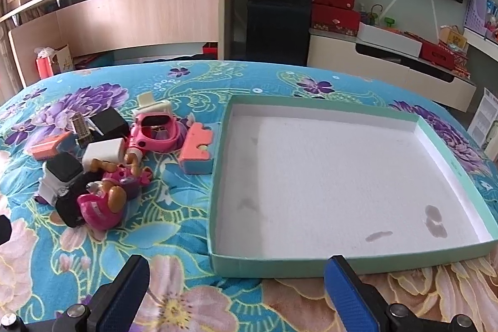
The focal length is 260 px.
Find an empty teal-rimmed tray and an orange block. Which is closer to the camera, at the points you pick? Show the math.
Empty teal-rimmed tray: at (302, 261), depth ≈ 15.6 cm
Orange block: at (196, 149), depth ≈ 25.3 cm
Compare the depths: 15.6 < 25.3
Closer to the camera: empty teal-rimmed tray
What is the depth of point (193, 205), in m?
0.224
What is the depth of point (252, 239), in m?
0.200
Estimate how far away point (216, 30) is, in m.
1.288
